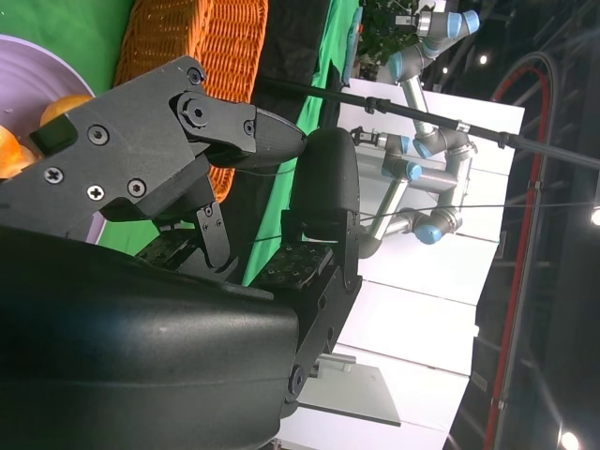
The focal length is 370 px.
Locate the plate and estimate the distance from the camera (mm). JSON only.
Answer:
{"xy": [38, 67], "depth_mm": 256}

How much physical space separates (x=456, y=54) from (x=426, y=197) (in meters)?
4.249

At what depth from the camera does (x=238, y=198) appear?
91.8cm

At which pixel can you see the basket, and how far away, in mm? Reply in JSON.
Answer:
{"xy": [215, 57], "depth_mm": 484}

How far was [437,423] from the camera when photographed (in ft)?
6.130

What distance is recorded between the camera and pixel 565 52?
12.662 ft

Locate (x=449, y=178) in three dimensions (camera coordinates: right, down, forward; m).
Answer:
(0.680, -0.214, 1.706)

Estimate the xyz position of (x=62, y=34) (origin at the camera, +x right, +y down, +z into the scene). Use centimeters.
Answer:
(-18.9, -14.8, 28.0)

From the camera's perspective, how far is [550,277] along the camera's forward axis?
338.4cm

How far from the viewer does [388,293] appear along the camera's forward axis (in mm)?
1970

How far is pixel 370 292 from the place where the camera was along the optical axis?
197.5 cm

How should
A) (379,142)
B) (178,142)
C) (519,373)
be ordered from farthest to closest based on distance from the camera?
(519,373) > (379,142) > (178,142)

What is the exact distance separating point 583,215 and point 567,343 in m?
1.100

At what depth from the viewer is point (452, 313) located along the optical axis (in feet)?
6.374

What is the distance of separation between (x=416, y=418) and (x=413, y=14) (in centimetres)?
185.5

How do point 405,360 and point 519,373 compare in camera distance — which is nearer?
point 405,360

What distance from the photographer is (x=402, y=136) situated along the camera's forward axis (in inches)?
60.17

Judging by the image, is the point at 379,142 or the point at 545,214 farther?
the point at 545,214

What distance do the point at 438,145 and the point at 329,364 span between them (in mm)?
1082
